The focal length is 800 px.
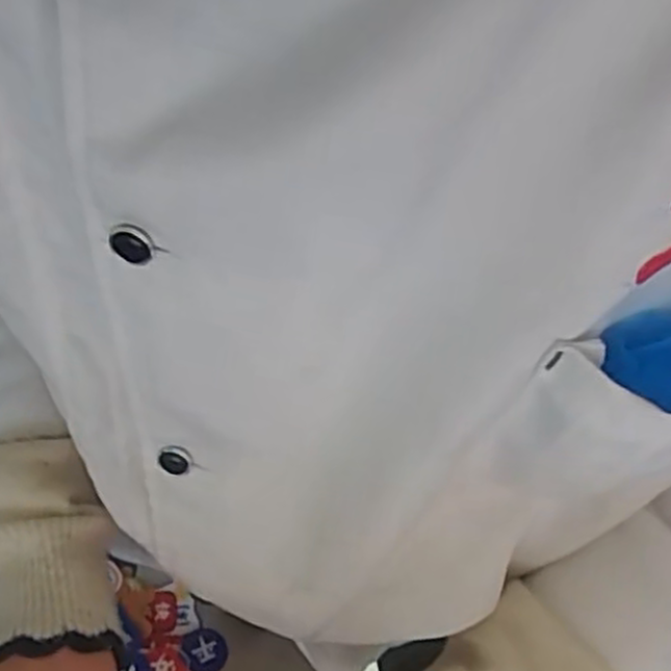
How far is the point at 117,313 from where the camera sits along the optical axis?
10.58 inches

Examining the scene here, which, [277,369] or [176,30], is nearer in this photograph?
[176,30]

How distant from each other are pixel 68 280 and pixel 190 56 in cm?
10.7

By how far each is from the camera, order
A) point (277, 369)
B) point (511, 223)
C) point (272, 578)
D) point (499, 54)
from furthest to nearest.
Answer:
1. point (272, 578)
2. point (277, 369)
3. point (511, 223)
4. point (499, 54)

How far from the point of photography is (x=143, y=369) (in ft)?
0.929

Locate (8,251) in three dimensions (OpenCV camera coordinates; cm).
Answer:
(-11.5, -2.9, 27.9)

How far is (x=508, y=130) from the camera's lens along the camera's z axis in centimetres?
20.0

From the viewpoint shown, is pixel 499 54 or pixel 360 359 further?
pixel 360 359

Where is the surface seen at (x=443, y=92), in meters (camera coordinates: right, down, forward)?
(0.026, -0.058, 0.198)

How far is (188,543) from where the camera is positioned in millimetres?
346

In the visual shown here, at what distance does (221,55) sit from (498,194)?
7.9 centimetres

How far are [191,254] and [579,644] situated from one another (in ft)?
0.754

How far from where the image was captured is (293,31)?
202 mm

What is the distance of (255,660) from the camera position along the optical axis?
487mm

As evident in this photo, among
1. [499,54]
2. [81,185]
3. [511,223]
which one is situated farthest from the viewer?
[81,185]

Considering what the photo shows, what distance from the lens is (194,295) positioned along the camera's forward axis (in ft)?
0.835

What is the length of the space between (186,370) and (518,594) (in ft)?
0.597

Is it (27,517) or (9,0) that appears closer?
(9,0)

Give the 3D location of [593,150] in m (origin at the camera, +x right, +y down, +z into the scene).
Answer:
(0.062, -0.044, 0.200)

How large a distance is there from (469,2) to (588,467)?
5.70 inches

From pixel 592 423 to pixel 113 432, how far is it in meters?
0.188

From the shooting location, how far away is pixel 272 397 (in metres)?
0.276

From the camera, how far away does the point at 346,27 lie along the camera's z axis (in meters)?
0.197
